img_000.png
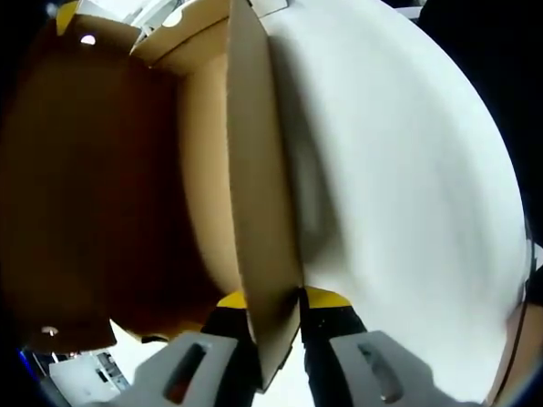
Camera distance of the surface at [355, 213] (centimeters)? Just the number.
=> 12.5
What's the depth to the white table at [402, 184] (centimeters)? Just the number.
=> 11.3
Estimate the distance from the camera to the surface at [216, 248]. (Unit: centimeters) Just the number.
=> 16.4
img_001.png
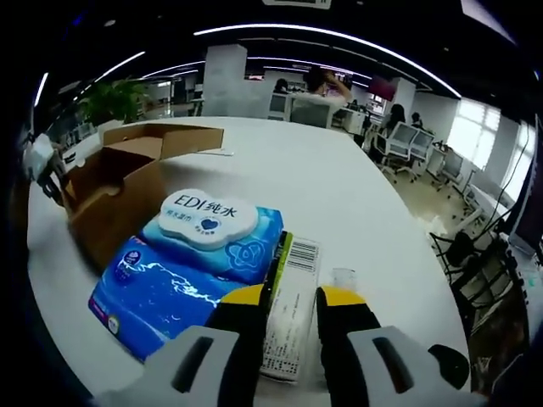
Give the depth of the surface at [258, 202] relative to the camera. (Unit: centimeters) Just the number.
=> 31.1
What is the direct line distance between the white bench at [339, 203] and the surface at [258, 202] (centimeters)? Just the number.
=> 17.1
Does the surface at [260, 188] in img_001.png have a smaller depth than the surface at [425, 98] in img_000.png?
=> nope
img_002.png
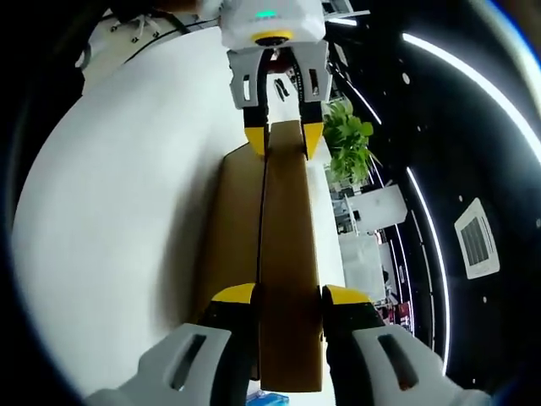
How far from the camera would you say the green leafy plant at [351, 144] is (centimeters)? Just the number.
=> 63.4
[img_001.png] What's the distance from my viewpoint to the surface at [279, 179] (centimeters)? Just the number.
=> 39.5
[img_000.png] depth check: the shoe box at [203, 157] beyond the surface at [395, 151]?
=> yep
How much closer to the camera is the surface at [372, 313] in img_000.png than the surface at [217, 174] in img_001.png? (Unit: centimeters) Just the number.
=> 24.6
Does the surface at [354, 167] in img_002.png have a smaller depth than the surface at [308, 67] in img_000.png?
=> nope
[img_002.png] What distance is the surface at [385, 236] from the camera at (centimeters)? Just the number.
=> 508.6
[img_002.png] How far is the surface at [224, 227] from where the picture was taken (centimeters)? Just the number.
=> 17.5
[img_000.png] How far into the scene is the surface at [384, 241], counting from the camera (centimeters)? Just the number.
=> 11.6
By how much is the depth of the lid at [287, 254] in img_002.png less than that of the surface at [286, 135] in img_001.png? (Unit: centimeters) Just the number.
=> 62.1
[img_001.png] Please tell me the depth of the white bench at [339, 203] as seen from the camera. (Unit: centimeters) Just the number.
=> 36.7
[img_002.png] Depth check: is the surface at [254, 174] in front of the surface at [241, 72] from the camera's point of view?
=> nope
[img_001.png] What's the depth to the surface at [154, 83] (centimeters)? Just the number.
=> 334.9
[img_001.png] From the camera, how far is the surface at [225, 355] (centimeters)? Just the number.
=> 4.4
